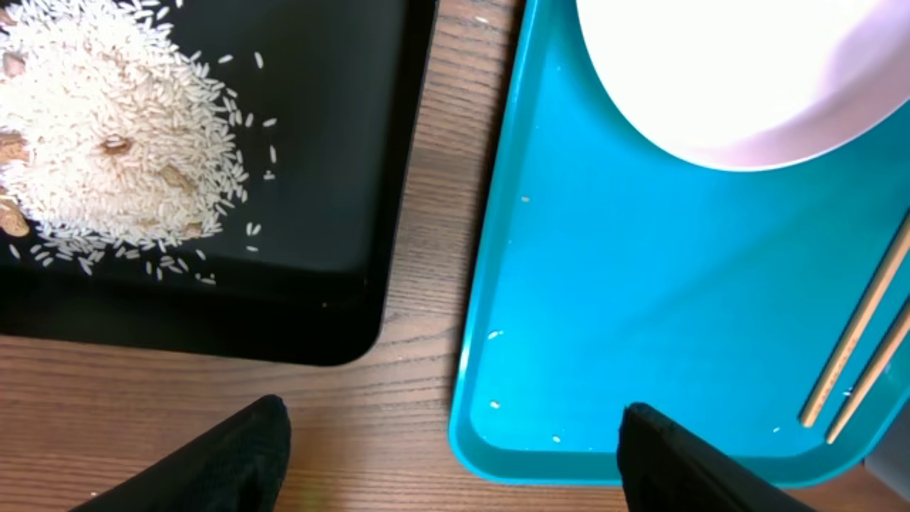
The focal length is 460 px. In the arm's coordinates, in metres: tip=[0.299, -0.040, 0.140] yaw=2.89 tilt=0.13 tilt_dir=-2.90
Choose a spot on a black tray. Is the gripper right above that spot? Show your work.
Black tray: pixel (289, 310)
Spot straight below the gripper: (421, 211)
Offset right in the picture: about -0.070 m
Offset up in the picture: about -0.051 m
Picture right, in the arm's axes = (cos(yaw), sin(yaw)) = (cos(2.89), sin(2.89)) = (-0.969, 0.249)
Picture up, in the arm's axes = (-sin(yaw), cos(yaw)) = (-0.249, -0.969)
Move = offset right * picture right + offset up * picture up = -0.070 * (-0.969, 0.249) + (-0.051) * (-0.249, -0.969) = (0.081, 0.032) m
New position = tip + move = (0.299, -0.040) + (0.081, 0.032) = (0.380, -0.008) m
Length of the move = sqrt(0.081^2 + 0.032^2) = 0.087 m
Lined up (within 0.02 m)? 0.087 >= 0.02, so no
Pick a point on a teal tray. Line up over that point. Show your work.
Teal tray: pixel (671, 278)
Spot straight below the gripper: (421, 211)
Offset right in the picture: about 0.140 m
Offset up in the picture: about -0.042 m
Picture right, in the arm's axes = (cos(yaw), sin(yaw)) = (cos(2.89), sin(2.89)) = (-0.969, 0.249)
Picture up, in the arm's axes = (-sin(yaw), cos(yaw)) = (-0.249, -0.969)
Move = offset right * picture right + offset up * picture up = 0.140 * (-0.969, 0.249) + (-0.042) * (-0.249, -0.969) = (-0.125, 0.076) m
New position = tip + move = (0.299, -0.040) + (-0.125, 0.076) = (0.174, 0.036) m
Length of the move = sqrt((-0.125)^2 + 0.076^2) = 0.146 m
Lined up before moving (within 0.02 m)? 0.146 >= 0.02, so no
